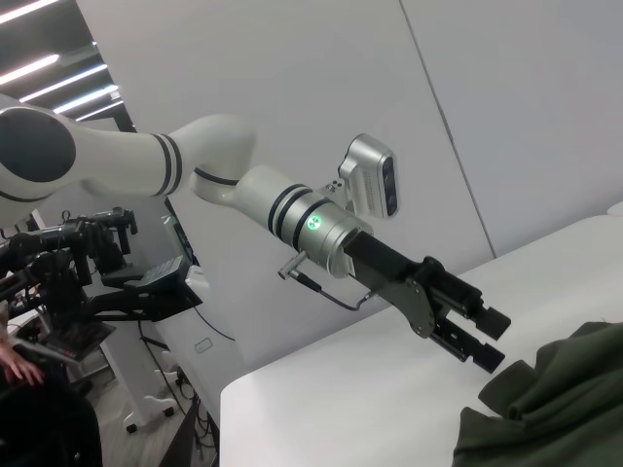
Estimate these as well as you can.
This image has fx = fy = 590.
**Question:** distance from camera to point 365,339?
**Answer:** 785 mm

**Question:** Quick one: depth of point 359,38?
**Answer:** 815 mm

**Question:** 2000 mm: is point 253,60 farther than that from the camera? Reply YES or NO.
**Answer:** NO

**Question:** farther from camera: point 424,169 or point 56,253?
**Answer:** point 56,253

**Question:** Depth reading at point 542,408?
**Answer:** 422 mm

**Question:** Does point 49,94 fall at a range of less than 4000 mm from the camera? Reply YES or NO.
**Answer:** NO

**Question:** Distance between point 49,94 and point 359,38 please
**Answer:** 5151 mm

